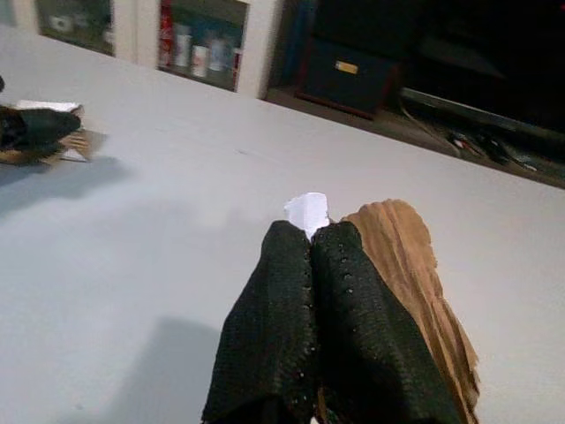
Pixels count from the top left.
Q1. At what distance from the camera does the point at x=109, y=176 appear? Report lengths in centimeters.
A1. 29.2

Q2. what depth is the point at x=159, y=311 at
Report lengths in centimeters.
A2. 19.8

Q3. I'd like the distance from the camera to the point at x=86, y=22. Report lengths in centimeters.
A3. 102.3

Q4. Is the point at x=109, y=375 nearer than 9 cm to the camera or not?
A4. no

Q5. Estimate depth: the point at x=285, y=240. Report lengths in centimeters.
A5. 8.1

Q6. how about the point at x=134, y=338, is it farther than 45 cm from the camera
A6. no

